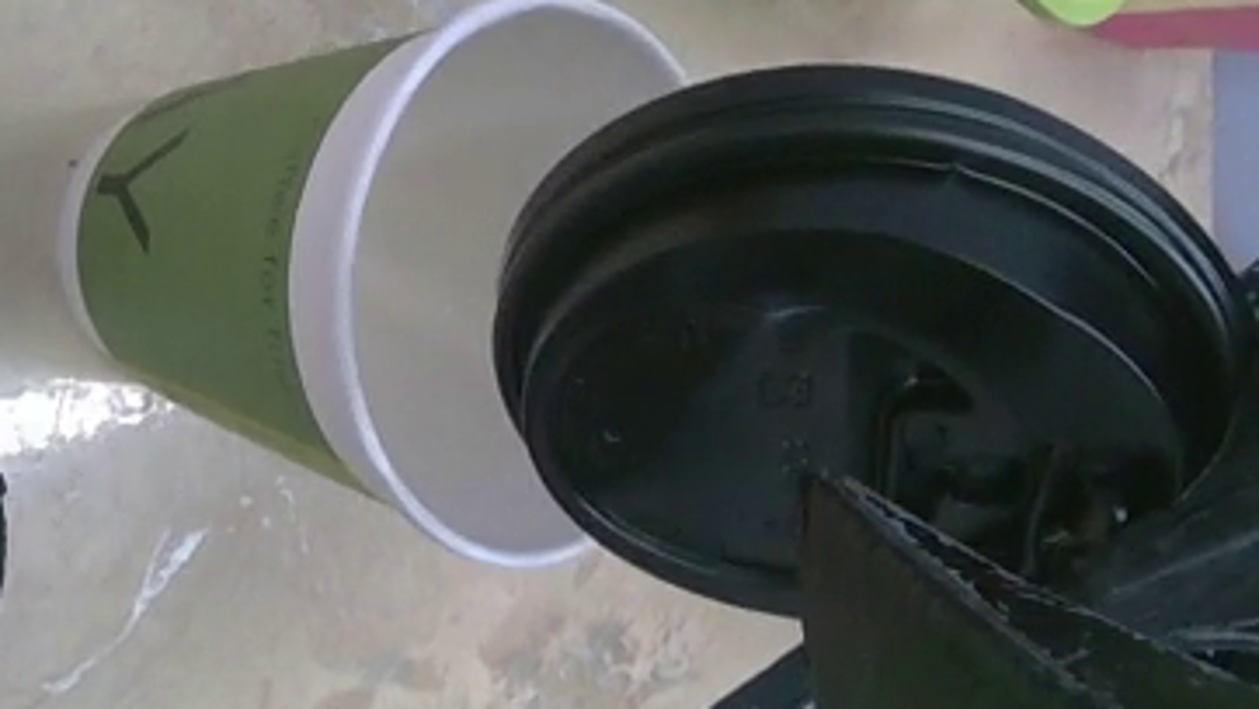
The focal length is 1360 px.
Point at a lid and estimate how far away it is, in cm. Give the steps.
Pixel: (864, 335)
Edges: (505, 382), (1231, 274)
Size in the image = √((1231 − 505)² + (382 − 274)²) = 734 px
True size ≈ 8.4 cm
Depth = focal length × true size / size in the image = 1360 × 8.4 / 734 = 15.6 cm
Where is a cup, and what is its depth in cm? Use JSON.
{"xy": [245, 283], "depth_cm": 19.5}
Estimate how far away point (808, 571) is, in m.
0.142
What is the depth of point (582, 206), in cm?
16.1
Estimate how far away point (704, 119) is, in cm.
15.4
